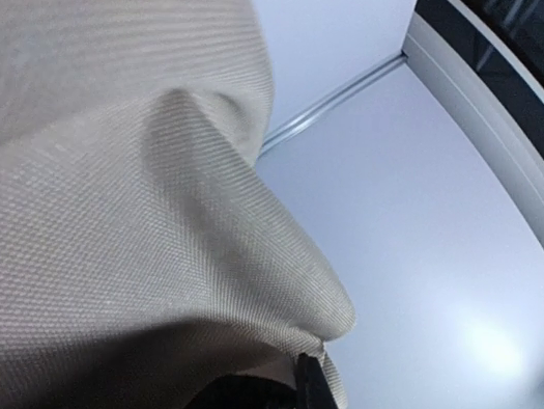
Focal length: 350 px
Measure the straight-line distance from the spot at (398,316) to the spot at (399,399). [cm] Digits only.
20.1
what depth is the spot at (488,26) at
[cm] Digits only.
164.5
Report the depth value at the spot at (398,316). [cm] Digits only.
73.5
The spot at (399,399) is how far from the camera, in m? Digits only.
0.693
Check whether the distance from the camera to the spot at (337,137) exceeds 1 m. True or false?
false
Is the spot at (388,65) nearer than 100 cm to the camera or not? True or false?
true
